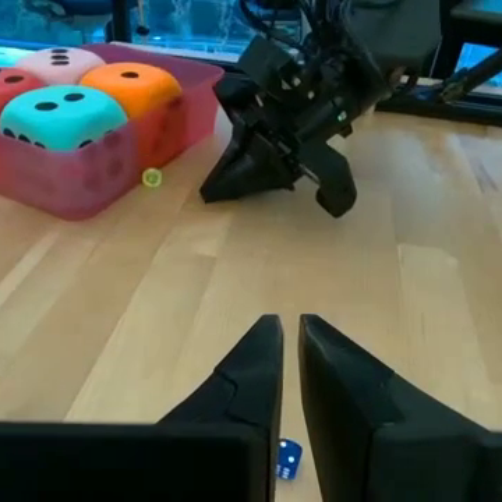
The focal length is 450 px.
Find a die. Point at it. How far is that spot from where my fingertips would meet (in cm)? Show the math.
Where the fingertips would meet: at (284, 333), depth ~ 11.0 cm
Die: at (57, 117), depth ~ 34.1 cm
Ahead = object depth - fingertip depth = 34.1 - 11.0 = 23.1 cm
Right of the fingertips ~ -15.0 cm
Down from the fingertips ~ -12.3 cm
Distance = sqrt(ahead**2 + right**2 + down**2) = sqrt(23.1**2 + (-15.0)**2 + (-12.3)**2) = 30.2 cm
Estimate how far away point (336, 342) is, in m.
0.09
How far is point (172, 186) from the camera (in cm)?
42.9
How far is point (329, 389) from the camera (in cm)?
7.7
